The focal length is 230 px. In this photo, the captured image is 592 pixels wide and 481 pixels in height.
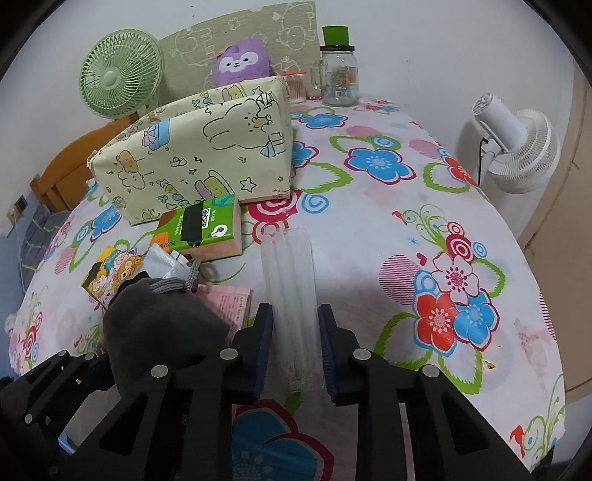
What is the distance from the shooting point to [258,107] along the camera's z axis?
133mm

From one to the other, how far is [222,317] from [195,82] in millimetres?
637

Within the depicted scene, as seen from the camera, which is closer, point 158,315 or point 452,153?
point 158,315

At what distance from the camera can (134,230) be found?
21.4 centimetres

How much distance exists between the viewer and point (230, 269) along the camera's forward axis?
0.529ft

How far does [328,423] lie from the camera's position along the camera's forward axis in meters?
0.090

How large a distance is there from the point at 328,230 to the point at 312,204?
3.3 centimetres

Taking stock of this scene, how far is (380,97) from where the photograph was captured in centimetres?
46.0

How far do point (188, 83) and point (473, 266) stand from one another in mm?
714

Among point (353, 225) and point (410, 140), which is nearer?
point (353, 225)

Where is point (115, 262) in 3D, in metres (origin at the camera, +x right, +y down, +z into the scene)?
(-0.150, 0.007, 0.148)

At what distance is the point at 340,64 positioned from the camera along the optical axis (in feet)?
1.064

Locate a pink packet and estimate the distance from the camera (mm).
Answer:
(229,307), 133 mm

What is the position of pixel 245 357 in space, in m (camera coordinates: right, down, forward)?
(-0.019, 0.039, 0.078)

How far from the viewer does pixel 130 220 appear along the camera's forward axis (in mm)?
207

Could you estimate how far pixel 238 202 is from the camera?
0.652 feet

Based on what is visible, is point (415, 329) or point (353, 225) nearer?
point (415, 329)

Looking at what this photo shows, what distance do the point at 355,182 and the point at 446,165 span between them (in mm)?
138
